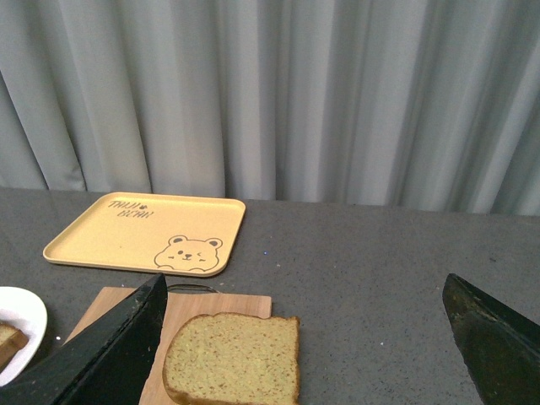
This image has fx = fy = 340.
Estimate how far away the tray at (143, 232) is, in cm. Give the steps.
Physical span ≈ 31.0 cm
Edge pixels: (65, 228), (235, 239)
Span in pixels = √((235 − 65)² + (239 − 228)²) = 170 px
Distance = focal length × physical span / span in pixels = 340 × 31.0 / 170 = 62.0 cm
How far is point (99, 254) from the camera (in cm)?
55.7
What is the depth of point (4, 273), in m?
0.520
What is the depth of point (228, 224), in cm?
63.8
